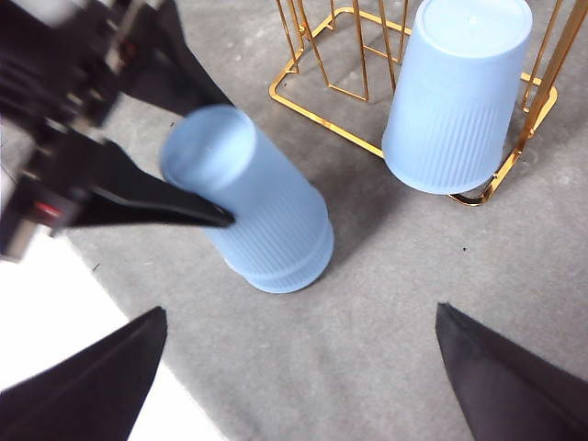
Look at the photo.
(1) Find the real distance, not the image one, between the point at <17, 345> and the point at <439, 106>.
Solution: 389 mm
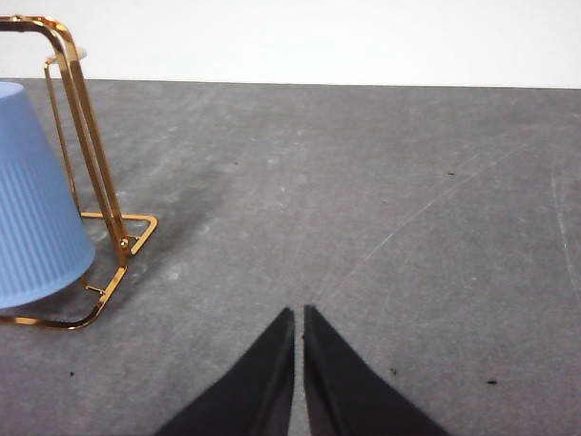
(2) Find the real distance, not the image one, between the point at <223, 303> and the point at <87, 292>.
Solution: 99 mm
